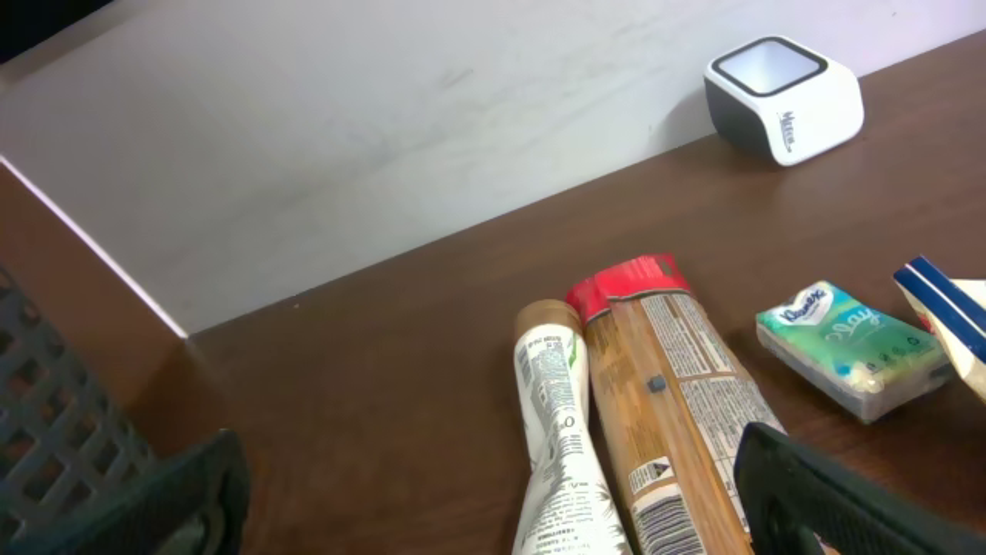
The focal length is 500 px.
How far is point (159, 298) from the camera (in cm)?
71.7
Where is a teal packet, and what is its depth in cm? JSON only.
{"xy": [874, 361], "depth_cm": 23.8}
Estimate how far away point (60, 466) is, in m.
0.288
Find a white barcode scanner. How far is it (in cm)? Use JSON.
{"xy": [781, 93], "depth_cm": 44.2}
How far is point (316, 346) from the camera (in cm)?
54.5
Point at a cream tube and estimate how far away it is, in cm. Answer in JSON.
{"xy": [570, 518], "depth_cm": 21.8}
